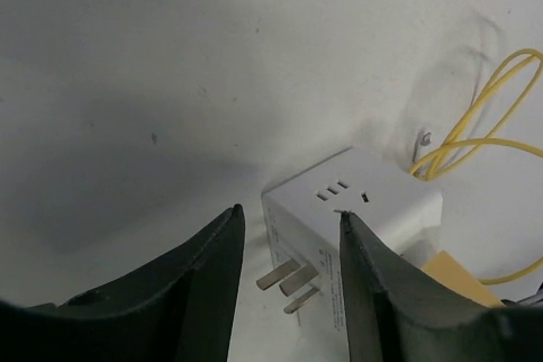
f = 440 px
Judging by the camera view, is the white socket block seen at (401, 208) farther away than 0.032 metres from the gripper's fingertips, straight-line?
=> yes
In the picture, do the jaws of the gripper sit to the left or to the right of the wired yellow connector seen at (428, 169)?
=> left
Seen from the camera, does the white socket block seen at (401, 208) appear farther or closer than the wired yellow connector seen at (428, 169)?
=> closer
